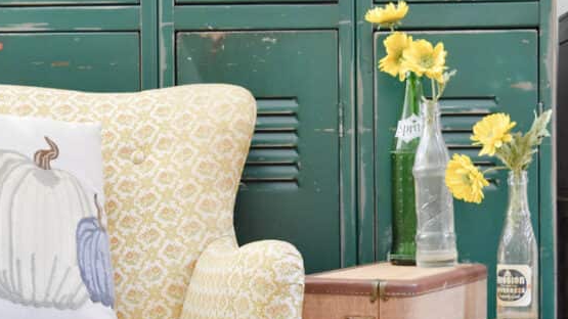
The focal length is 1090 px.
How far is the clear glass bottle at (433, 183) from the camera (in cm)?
180.3
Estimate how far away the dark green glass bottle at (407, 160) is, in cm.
190.0
